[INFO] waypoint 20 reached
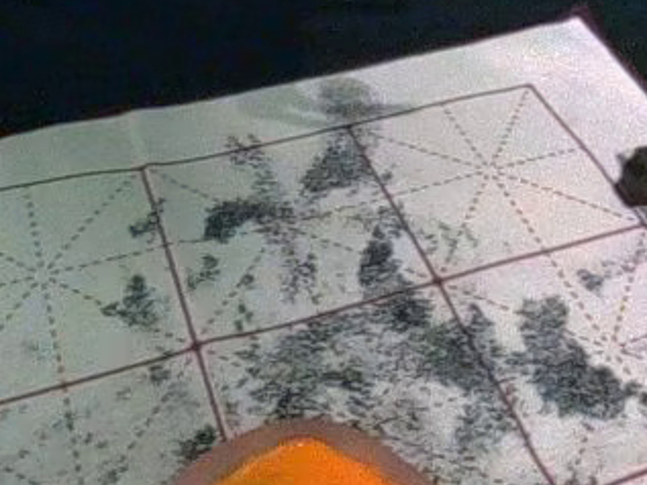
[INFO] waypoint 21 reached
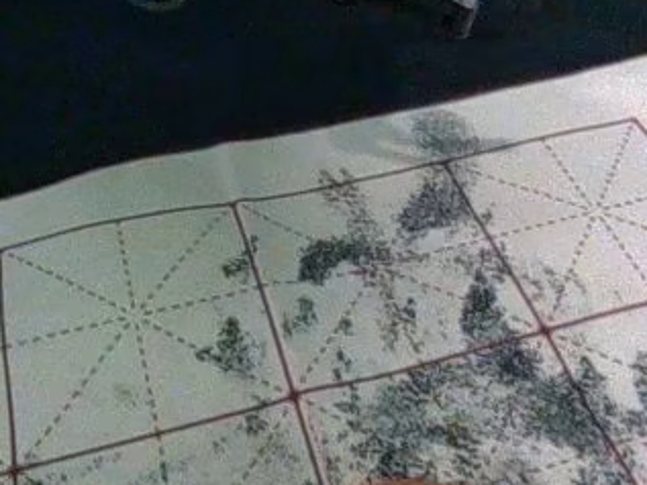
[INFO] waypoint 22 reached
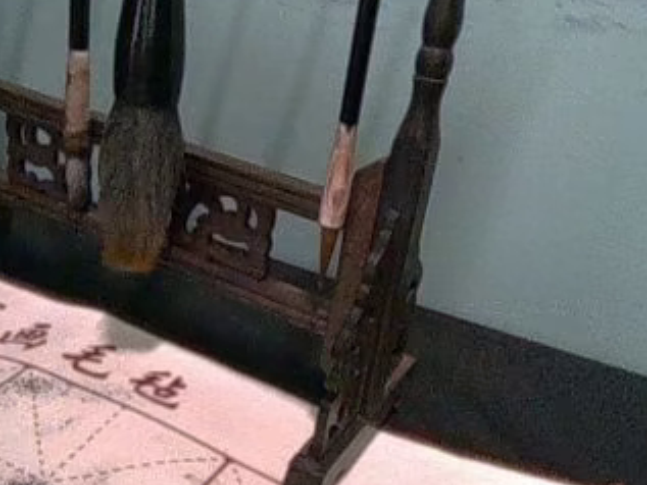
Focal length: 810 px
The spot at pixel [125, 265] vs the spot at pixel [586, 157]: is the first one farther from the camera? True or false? false
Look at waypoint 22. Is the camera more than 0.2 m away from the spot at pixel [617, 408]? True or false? true
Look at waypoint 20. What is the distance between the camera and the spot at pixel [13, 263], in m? 0.320 m
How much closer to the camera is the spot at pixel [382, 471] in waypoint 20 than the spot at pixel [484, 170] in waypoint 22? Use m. 0.156 m
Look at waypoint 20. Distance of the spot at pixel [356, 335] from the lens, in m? 0.303 m
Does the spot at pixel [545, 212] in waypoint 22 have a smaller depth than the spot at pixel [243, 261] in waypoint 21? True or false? false
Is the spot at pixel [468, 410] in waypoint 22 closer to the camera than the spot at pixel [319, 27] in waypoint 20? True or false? true
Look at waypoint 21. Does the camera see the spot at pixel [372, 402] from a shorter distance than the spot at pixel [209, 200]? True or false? true
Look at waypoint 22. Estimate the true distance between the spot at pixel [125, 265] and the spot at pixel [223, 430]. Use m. 0.078 m
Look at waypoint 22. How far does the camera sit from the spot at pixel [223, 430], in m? 0.325 m
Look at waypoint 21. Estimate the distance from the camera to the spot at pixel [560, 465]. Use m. 0.266 m
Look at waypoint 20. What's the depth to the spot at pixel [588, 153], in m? 0.371 m
